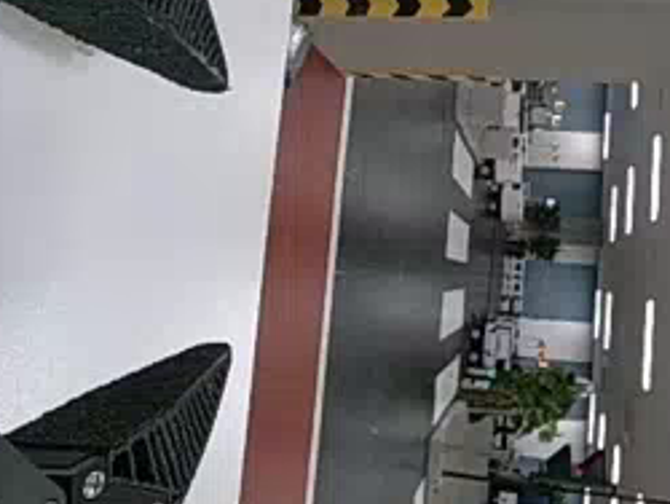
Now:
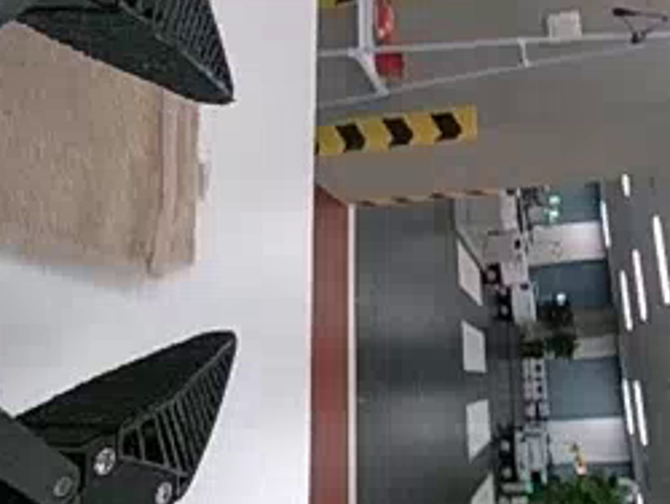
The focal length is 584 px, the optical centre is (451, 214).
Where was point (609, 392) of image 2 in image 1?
[582, 299]
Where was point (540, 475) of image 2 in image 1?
[503, 364]
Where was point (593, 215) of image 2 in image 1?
[596, 126]
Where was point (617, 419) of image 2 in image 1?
[585, 324]
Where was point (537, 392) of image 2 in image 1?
[514, 289]
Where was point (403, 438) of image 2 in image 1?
[377, 311]
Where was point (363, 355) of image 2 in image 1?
[346, 228]
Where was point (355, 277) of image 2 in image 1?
[346, 150]
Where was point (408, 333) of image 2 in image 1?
[394, 214]
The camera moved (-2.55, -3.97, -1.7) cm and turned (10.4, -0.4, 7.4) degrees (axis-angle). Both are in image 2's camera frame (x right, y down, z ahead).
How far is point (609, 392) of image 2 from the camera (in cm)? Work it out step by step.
Same point in image 1: (582, 299)
Lens distortion: small
Without the rotation = (582, 299) rotated by (-10.4, 0.4, -7.4) degrees = (609, 392)
Parallax in x = 609 - 609 = 0 px, too small to triangulate
Estimated depth: about 1467.9 cm
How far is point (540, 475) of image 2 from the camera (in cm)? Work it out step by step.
Same point in image 1: (503, 364)
Lens distortion: small
Without the rotation = (503, 364) rotated by (-10.4, 0.4, -7.4) degrees = (538, 475)
Parallax in x = 538 - 540 = -2 px, too small to triangulate
Estimated depth: about 889.6 cm
